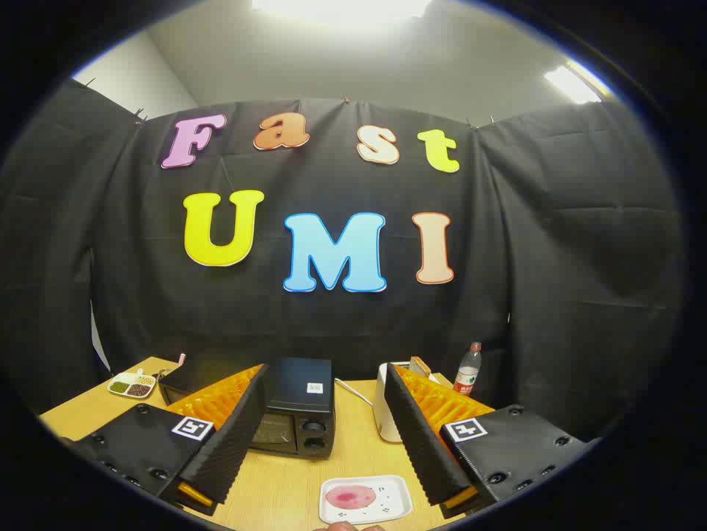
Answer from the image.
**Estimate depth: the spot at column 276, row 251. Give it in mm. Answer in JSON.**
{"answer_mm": 825}

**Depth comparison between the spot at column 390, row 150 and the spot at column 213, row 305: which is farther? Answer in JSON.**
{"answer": "spot at column 390, row 150"}

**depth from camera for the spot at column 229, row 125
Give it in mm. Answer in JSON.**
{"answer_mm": 834}

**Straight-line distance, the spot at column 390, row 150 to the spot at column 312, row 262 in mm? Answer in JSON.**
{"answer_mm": 669}

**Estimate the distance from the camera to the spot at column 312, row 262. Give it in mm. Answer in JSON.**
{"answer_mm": 843}

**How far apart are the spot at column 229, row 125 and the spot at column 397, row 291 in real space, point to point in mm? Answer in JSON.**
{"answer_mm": 1126}

